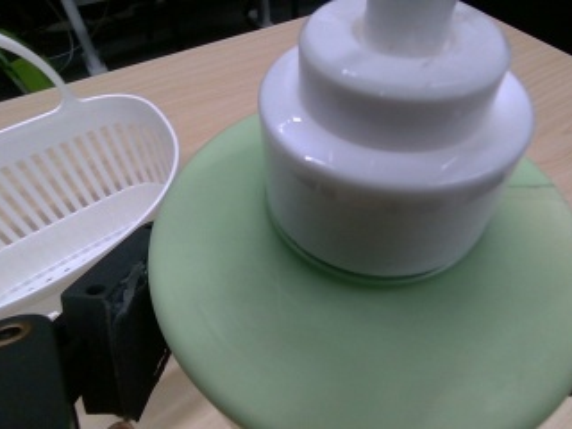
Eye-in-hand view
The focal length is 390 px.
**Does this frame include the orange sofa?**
No

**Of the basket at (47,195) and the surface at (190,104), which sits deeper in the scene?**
surface at (190,104)

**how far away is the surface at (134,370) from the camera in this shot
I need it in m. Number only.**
0.071

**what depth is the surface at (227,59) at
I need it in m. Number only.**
0.456

